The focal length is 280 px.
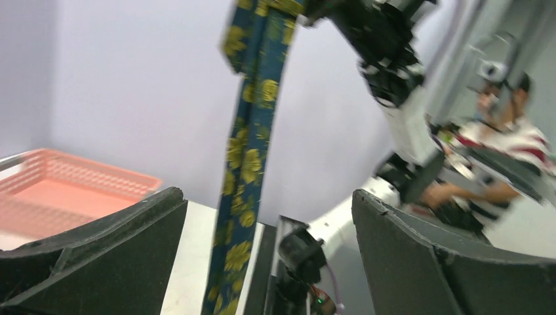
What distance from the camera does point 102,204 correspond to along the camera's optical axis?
26.24 inches

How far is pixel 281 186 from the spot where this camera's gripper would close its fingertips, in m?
0.70

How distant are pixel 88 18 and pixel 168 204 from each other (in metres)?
0.86

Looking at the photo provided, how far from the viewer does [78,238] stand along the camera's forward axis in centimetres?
7.9

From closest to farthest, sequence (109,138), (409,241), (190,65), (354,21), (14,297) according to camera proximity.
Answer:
(14,297) → (409,241) → (354,21) → (190,65) → (109,138)

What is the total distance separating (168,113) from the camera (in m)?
0.80

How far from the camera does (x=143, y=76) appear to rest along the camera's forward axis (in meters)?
0.78

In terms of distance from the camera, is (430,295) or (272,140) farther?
(272,140)

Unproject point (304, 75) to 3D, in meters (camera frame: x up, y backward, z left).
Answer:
(0.222, -0.740, -0.074)

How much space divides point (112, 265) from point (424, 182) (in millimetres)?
593

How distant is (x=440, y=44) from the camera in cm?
73.1

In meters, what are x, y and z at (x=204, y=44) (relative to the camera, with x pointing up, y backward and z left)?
(0.303, -0.738, 0.187)

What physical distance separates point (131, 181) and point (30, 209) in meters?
0.22

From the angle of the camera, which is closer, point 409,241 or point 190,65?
point 409,241

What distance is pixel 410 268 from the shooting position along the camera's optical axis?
82 mm

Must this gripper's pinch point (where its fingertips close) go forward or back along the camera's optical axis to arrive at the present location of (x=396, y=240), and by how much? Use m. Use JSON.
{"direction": "back", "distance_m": 0.057}

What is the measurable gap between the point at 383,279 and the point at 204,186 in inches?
31.53

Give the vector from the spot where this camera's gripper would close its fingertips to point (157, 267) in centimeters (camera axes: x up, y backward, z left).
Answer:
(-2.6, 3.5, 4.3)

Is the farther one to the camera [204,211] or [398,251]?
[204,211]

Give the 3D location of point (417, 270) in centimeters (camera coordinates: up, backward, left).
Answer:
(-3.0, -7.8, -3.9)

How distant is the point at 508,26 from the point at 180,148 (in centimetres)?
86.2

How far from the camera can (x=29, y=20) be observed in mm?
669

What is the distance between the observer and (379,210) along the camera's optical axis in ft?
0.36

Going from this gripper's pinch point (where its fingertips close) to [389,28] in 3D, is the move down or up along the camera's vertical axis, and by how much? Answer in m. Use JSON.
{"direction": "up", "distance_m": 0.193}

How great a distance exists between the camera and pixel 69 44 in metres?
0.76

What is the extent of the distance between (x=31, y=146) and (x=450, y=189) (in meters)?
1.18

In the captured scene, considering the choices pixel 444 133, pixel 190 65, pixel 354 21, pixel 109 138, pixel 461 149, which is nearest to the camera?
pixel 354 21
